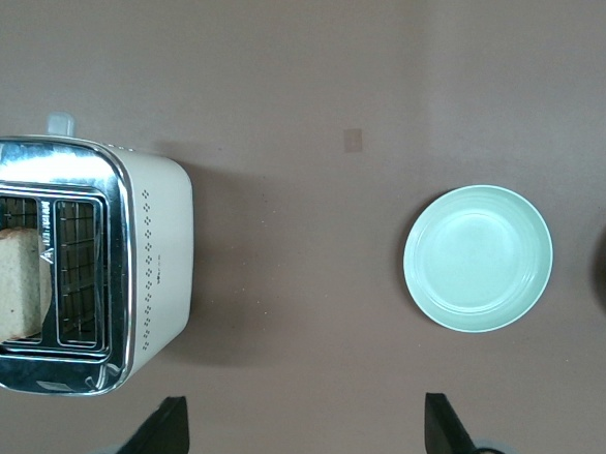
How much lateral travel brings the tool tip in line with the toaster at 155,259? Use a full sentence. Seen from the wrist camera, the toaster at 155,259 is offset from the fingertips by 17.6 centimeters to the left.
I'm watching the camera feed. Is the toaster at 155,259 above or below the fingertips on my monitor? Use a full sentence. In the camera image, the toaster at 155,259 is above the fingertips.
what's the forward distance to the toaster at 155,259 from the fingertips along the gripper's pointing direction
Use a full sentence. Only counting the approach direction, the toaster at 155,259 is forward of the fingertip plane by 25.4 centimeters.
